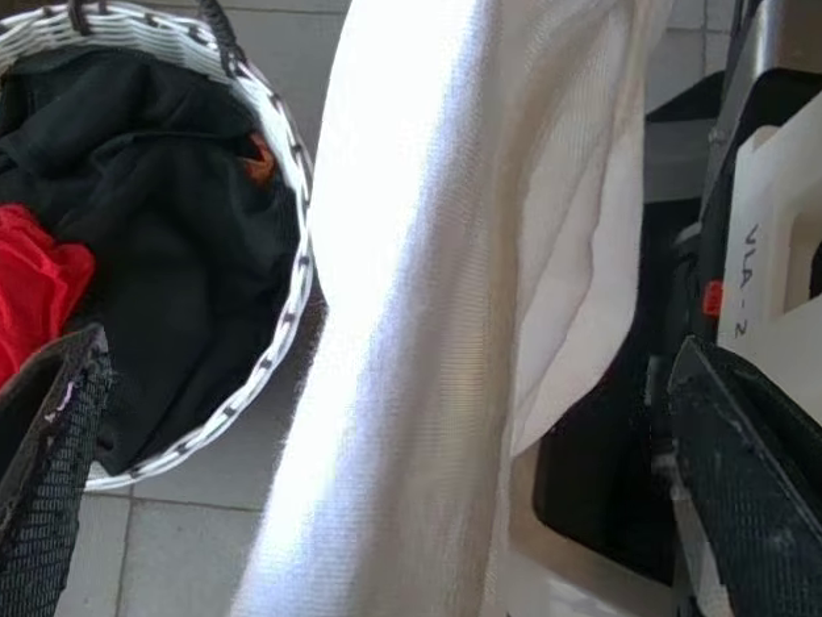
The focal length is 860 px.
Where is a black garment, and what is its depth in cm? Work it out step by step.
Position in the image: (119, 145)
Edges: (66, 48), (227, 395)
Size in the image = √((227 - 66)² + (395 - 48)²) = 383 px
True size ≈ 31.2 cm
Depth = focal length · true size / size in the image = 860 · 31.2 / 383 = 70.1 cm
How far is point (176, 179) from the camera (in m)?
0.69
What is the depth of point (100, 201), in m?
0.68
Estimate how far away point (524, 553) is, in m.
0.69
